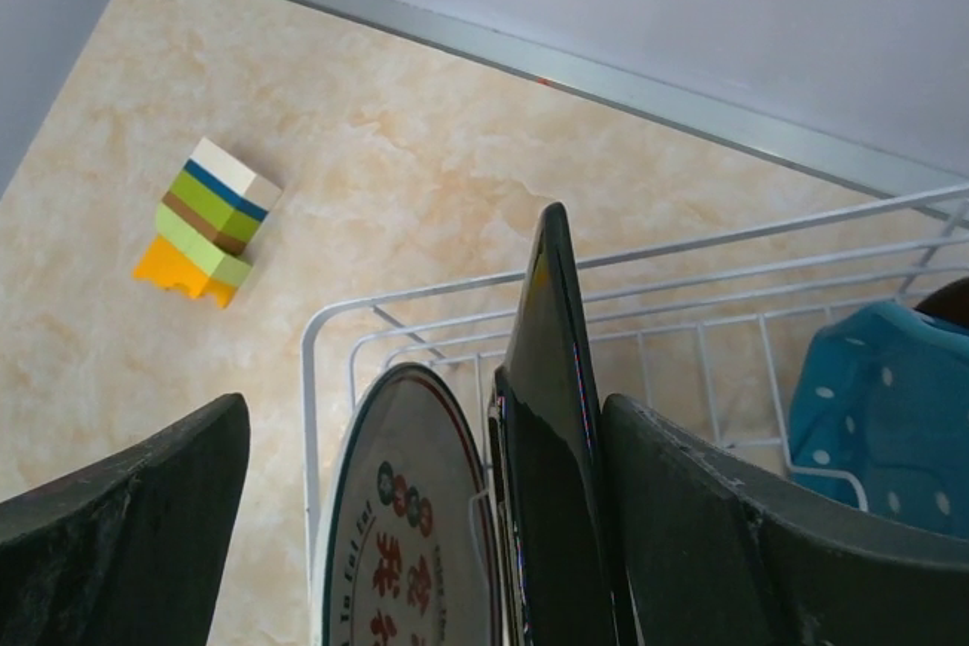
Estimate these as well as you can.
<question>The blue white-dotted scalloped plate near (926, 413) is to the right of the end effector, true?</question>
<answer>Yes.</answer>
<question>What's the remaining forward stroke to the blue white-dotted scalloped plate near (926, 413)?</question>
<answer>0.031 meters.</answer>
